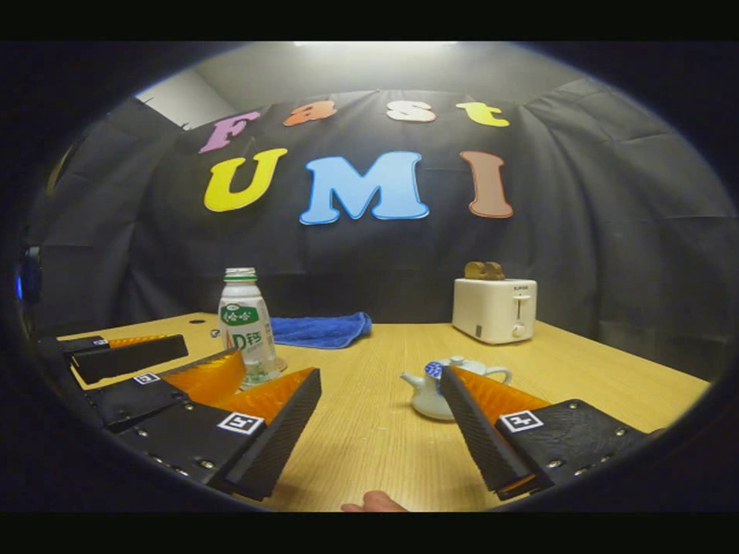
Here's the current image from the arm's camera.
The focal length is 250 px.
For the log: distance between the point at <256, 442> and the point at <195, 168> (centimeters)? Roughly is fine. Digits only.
104
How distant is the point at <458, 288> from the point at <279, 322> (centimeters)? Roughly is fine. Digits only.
44
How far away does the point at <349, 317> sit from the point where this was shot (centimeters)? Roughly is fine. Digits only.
61
